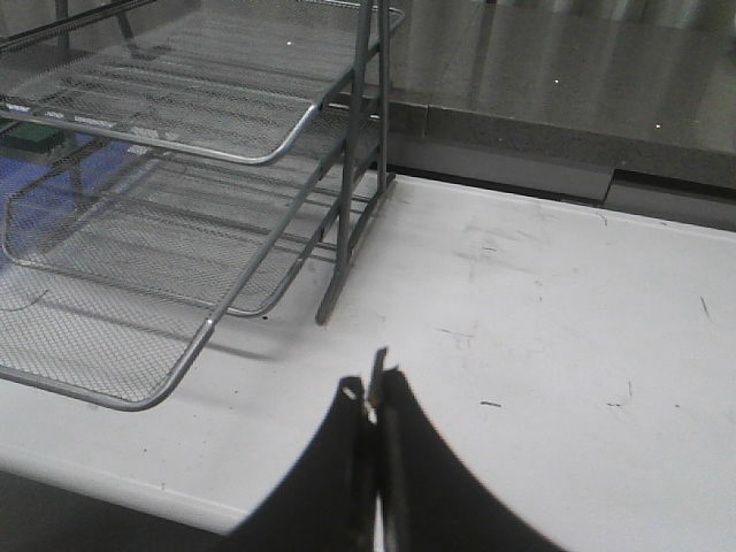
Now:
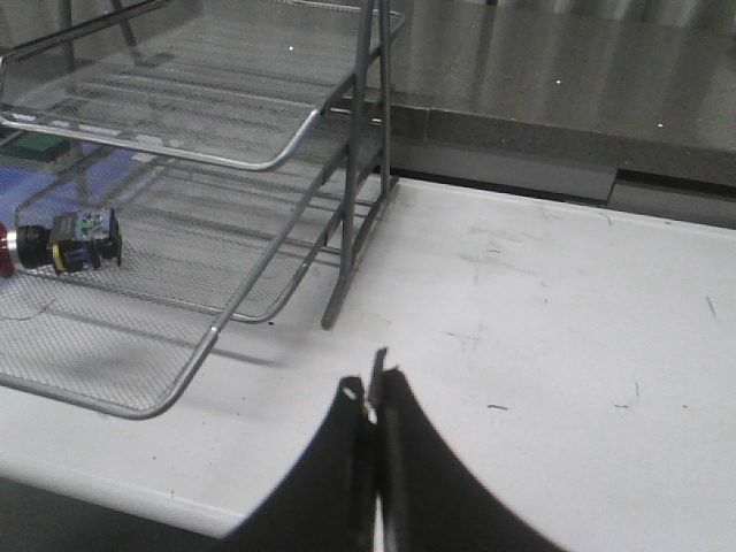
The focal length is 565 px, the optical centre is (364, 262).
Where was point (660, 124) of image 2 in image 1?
[658, 125]
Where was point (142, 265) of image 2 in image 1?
[136, 257]
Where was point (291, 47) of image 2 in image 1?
[289, 42]
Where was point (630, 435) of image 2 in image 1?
[622, 433]
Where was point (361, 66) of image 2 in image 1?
[360, 61]
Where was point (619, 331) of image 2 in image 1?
[613, 331]
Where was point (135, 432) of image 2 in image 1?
[126, 425]
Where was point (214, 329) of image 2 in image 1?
[210, 322]
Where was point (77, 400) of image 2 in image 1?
[68, 391]
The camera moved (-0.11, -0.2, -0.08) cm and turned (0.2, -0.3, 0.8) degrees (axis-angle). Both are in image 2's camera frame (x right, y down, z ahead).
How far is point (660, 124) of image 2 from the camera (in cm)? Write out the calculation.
Same point in image 1: (658, 125)
Lens distortion: small
Without the rotation = (658, 125) rotated by (-0.2, 0.3, -0.8) degrees = (660, 123)
Disparity in y = 123 − 124 = -1 px, too small to triangulate
Estimated depth ≈ 65.9 cm
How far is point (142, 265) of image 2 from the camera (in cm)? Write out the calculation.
Same point in image 1: (136, 257)
Lens distortion: small
Without the rotation = (136, 257) rotated by (-0.2, 0.3, -0.8) degrees = (139, 262)
Disparity in x = 139 − 142 = -3 px, too small to triangulate
Estimated depth ≈ 53.8 cm
